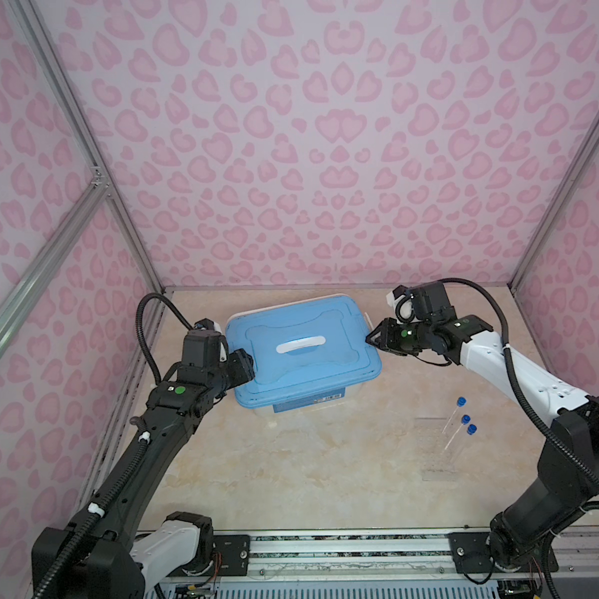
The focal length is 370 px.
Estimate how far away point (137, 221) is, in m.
1.069
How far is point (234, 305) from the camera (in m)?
1.206
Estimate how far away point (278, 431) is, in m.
0.921
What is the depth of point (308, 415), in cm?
94.7
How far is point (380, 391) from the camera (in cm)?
99.0
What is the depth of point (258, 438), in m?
0.911
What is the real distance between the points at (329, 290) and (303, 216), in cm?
26.3
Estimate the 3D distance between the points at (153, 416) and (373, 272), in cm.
86.6
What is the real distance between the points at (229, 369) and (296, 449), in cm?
29.9
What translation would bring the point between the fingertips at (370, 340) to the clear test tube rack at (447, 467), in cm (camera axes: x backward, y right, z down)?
0.8, 17.4, 29.1
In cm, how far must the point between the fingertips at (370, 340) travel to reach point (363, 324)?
6.5
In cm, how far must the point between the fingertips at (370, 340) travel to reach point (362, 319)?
7.6
